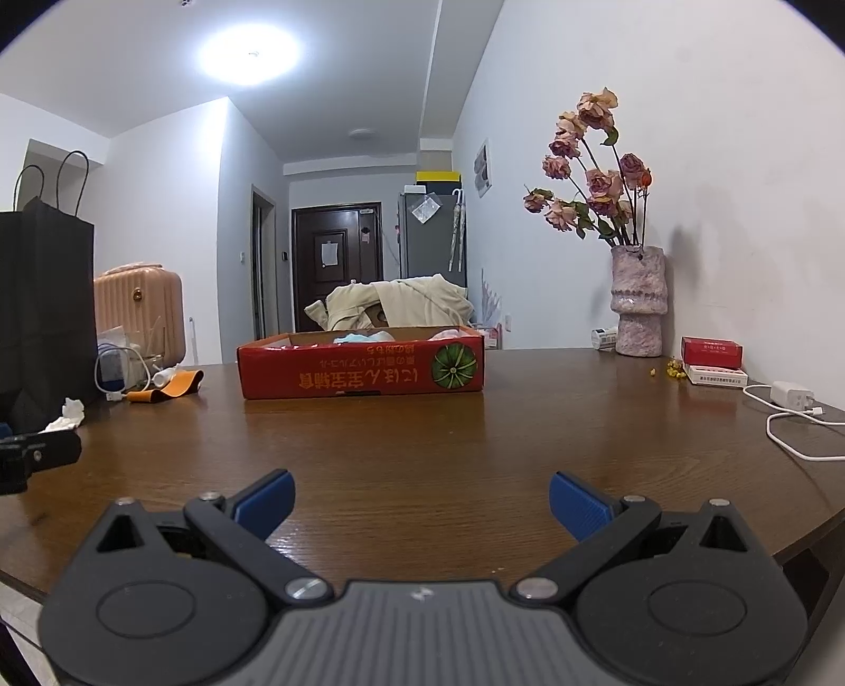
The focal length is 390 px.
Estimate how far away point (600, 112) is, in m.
0.51
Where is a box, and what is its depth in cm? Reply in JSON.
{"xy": [289, 365], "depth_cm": 48.9}
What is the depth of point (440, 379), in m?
0.50
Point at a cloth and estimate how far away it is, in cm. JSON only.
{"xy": [423, 301], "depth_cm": 137.5}
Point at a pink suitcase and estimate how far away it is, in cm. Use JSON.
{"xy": [139, 298], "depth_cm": 63.7}
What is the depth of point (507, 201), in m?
1.92
